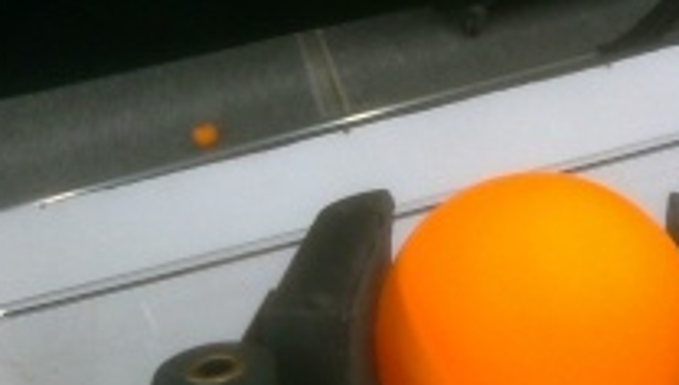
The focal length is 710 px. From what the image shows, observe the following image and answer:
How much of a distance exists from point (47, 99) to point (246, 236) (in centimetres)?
126.0

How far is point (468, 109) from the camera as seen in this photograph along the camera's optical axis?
31.1cm

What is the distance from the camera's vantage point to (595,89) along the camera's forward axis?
1.013 feet

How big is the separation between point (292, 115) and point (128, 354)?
113.7cm

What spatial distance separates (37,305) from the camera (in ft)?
0.590

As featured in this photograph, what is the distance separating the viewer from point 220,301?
191 millimetres

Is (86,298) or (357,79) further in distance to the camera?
(357,79)

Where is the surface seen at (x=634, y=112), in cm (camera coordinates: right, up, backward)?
(13.0, 3.5, -29.6)

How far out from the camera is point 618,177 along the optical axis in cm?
18.8

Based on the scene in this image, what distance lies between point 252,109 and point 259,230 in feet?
3.537

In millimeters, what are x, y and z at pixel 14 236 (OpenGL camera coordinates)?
(-122, -17, -297)

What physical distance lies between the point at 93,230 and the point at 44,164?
1098mm

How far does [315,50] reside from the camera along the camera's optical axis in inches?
56.17

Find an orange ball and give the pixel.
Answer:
[540, 334]

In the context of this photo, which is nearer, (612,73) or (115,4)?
(612,73)

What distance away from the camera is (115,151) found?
1311mm

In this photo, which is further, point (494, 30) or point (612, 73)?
point (494, 30)

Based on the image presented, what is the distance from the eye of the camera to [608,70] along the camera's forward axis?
0.316 metres
